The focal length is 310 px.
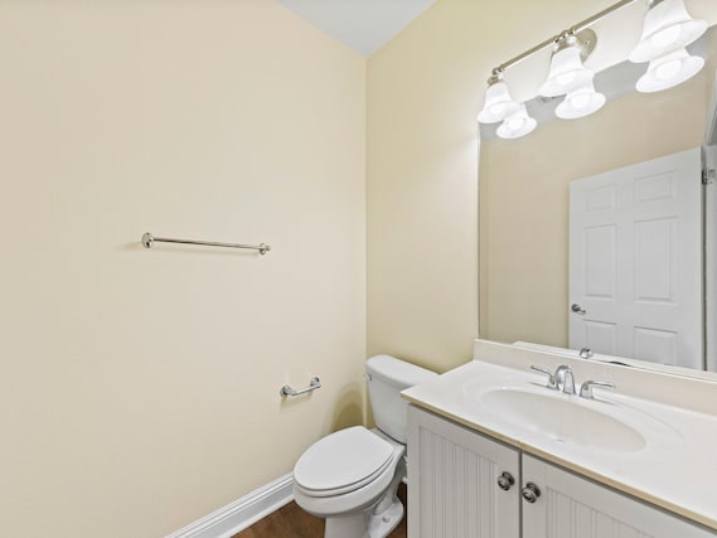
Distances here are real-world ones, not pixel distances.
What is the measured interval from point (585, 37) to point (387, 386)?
5.16ft

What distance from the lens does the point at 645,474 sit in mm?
591

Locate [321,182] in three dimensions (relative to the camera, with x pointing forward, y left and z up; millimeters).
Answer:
(1731, 196, 483)

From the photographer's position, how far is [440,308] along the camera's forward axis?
4.98 ft

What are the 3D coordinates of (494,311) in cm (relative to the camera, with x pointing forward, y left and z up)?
(132, -59, -19)

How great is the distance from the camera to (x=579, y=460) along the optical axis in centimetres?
64

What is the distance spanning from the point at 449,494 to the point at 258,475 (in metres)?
1.01

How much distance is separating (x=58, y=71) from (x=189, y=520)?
172cm

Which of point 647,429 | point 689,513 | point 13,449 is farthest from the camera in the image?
point 13,449

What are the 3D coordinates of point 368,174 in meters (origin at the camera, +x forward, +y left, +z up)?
(1.93, -0.07, 0.59)

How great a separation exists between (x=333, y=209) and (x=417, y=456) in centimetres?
127

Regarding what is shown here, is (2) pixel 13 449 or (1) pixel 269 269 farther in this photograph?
(1) pixel 269 269

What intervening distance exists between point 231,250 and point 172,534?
3.81ft

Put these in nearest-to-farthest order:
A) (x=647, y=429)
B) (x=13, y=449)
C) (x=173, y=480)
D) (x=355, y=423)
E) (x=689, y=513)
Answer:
(x=689, y=513), (x=647, y=429), (x=13, y=449), (x=173, y=480), (x=355, y=423)

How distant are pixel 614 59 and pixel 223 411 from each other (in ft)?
6.56

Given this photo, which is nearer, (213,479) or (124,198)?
(124,198)

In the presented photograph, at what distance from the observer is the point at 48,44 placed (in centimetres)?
103

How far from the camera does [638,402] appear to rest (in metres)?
0.89

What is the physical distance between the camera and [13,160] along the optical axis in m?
0.99

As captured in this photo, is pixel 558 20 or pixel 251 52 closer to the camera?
pixel 558 20

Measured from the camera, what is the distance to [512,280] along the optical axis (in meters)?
1.27

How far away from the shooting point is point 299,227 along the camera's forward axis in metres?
1.63

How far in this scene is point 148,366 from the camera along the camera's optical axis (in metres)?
1.22
